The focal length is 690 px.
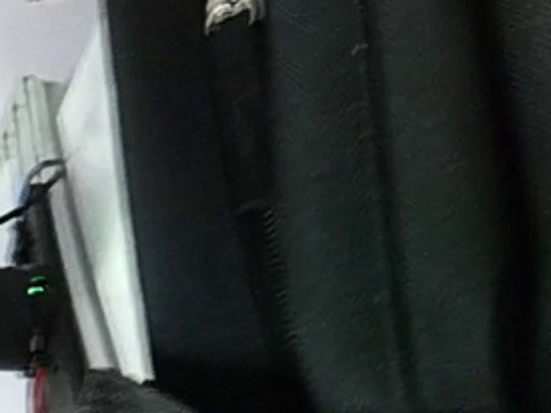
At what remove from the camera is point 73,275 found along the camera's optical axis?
40.2 centimetres

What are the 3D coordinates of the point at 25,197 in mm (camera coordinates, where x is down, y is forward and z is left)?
(-6, 459, 174)

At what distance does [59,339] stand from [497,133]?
318mm

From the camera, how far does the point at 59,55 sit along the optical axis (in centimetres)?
54.8

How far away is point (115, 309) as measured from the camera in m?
0.361

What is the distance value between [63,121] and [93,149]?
0.080m

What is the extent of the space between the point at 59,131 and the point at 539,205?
0.434 metres

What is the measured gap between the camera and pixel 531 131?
11.8 cm

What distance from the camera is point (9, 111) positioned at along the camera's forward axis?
1.813ft

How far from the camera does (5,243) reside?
1.614ft

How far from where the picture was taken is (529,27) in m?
0.118

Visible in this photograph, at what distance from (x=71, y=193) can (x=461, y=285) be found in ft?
1.203

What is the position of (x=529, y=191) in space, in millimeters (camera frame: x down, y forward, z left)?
(-3, 118, -46)

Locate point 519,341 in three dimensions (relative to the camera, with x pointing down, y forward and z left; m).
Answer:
(0.025, 0.118, -0.044)

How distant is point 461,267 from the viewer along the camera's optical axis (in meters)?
0.120

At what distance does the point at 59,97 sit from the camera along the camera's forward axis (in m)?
0.517
